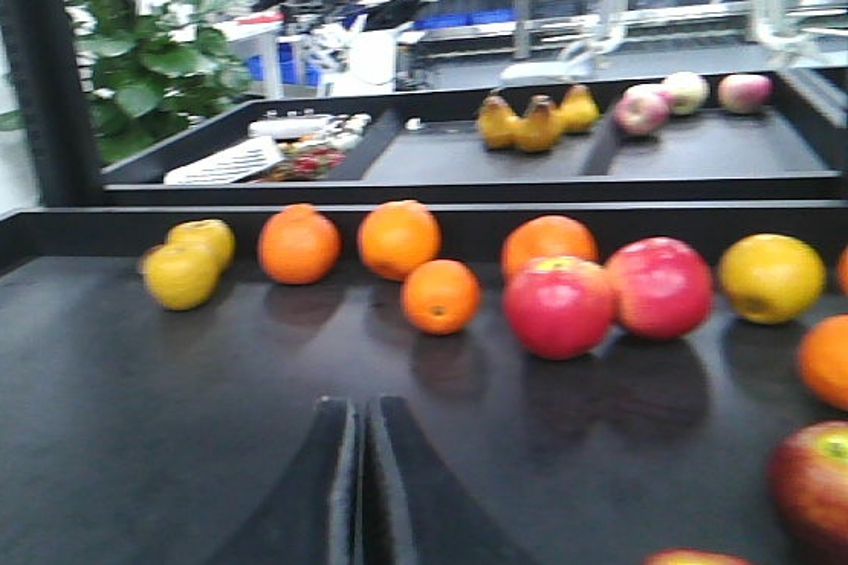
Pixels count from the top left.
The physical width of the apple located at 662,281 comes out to 3.3 inches.
